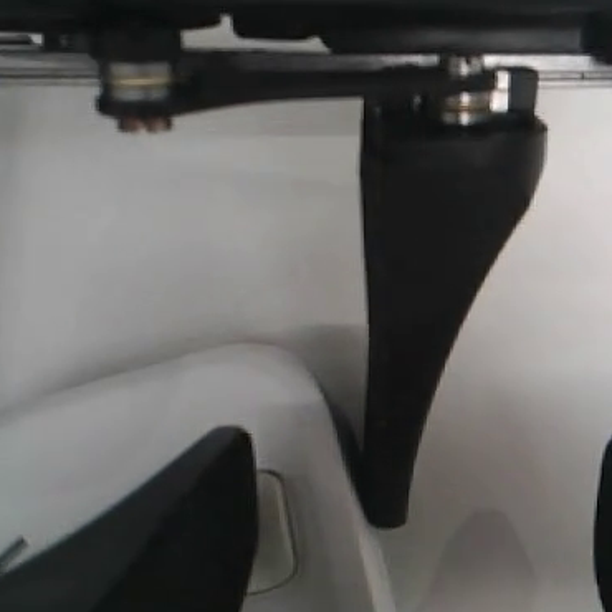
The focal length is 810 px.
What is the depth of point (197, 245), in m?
0.171
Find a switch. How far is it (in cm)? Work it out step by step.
Location: (275, 528)
Endpoints: (271, 589), (280, 476)
Apparent size = sqrt((280 - 271)^2 + (589 - 476)^2) = 113 px
Actual size ≈ 1.7 cm
Distance = focal length * actual size / apparent size = 810 * 1.7 / 113 = 12.2 cm
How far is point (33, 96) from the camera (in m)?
0.184
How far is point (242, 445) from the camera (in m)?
0.111
